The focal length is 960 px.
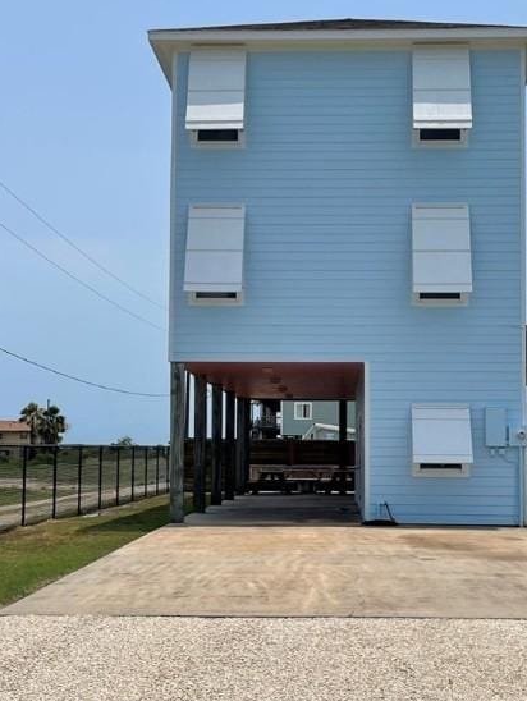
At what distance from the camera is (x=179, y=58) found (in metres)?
18.5

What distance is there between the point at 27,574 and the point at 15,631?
10.3 ft

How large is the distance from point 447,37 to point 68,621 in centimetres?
1363

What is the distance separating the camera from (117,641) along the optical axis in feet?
25.0

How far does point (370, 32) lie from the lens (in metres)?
18.0

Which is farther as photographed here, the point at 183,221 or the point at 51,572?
the point at 183,221

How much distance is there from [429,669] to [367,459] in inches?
437

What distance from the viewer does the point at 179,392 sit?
1806 cm

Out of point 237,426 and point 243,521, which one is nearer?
point 243,521

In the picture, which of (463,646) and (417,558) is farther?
(417,558)

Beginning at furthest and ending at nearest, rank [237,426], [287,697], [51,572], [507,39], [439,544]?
[237,426]
[507,39]
[439,544]
[51,572]
[287,697]

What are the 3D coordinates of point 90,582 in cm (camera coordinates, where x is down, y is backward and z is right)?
(251, -1048, -187)

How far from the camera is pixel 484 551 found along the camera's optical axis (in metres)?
13.4

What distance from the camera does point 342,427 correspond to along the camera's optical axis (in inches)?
1206

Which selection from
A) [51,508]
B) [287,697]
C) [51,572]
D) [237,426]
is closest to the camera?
[287,697]

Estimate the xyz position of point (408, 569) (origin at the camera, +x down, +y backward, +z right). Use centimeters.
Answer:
(264, -1148, 174)

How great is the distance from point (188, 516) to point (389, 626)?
12.0m

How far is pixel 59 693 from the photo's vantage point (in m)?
6.14

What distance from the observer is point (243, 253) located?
17757 millimetres

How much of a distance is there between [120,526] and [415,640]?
1079cm

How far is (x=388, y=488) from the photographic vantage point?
1762 centimetres

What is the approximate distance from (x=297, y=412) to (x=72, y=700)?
39.3m

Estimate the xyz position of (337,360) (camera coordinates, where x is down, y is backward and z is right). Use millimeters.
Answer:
(178, -17754, 1361)
